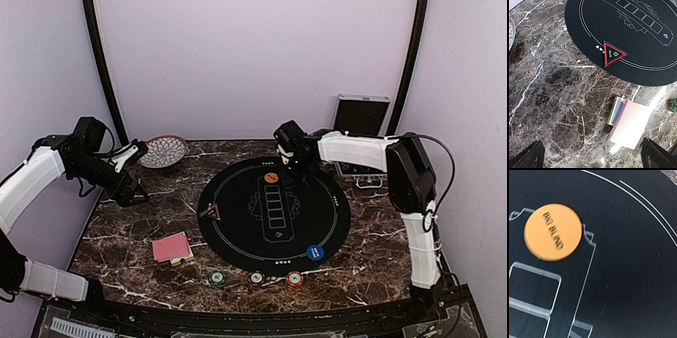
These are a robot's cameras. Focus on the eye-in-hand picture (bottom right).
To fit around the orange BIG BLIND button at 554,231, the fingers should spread 5.2 centimetres.
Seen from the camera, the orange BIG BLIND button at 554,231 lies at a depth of 14.6 centimetres.
